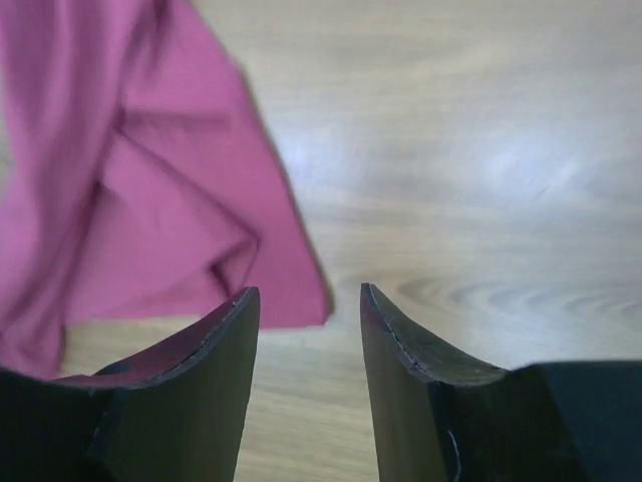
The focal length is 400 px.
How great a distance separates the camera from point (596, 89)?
0.204 metres

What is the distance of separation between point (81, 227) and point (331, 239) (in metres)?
0.175

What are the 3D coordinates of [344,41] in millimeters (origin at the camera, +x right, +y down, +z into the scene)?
(13, -117, 228)

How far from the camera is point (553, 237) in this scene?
0.215 meters

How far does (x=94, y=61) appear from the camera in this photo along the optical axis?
24.3 centimetres

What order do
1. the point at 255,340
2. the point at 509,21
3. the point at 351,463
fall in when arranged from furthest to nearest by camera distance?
the point at 351,463
the point at 509,21
the point at 255,340

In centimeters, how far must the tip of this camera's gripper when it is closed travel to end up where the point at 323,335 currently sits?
10.6

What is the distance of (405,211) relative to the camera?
0.755ft

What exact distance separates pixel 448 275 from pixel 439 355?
0.155m

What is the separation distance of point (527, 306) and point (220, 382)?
0.188 metres

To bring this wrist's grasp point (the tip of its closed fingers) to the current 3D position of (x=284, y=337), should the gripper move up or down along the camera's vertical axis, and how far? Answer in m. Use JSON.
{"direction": "down", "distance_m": 0.041}

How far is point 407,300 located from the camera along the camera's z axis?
0.770 feet

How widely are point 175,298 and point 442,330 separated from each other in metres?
0.174

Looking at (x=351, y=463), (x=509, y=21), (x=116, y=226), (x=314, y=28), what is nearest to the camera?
(x=509, y=21)

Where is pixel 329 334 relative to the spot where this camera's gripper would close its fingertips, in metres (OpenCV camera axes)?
(0.009, 0.037, 0.098)

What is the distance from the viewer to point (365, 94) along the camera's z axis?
0.751 ft

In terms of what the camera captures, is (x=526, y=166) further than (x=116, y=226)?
No

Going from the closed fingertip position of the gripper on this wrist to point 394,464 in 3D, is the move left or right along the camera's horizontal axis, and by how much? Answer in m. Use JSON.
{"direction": "right", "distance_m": 0.021}

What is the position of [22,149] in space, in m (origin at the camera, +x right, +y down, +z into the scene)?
(-0.183, -0.058, 0.239)

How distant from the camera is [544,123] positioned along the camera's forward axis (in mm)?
210

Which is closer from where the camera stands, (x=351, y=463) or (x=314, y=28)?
(x=314, y=28)

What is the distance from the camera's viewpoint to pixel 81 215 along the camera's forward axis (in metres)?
0.267

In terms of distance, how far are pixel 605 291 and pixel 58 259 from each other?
341 mm

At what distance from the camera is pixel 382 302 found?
12.2cm

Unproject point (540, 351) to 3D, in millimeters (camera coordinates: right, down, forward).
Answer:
(122, 61, 221)

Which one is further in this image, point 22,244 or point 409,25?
point 22,244

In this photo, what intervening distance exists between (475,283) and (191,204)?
0.181 m
